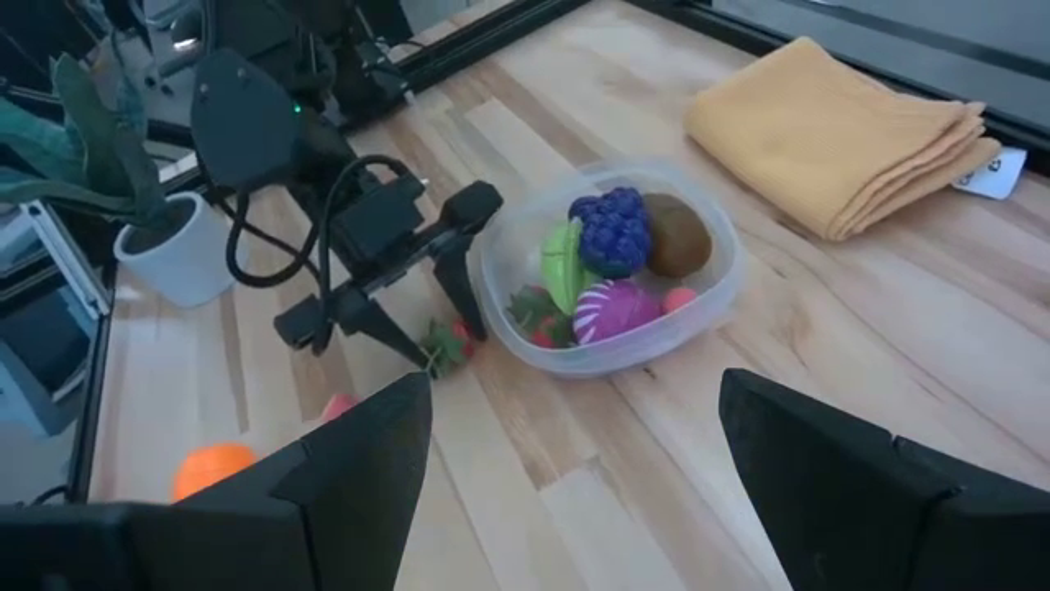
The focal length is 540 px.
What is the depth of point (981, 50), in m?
1.714
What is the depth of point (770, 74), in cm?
45.1
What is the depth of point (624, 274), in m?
0.340
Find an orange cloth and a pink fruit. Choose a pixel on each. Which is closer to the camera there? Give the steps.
Orange cloth: pixel (844, 146), depth ≈ 39.1 cm
Pink fruit: pixel (617, 306), depth ≈ 32.9 cm
Depths: 32.9 < 39.1
Answer: pink fruit
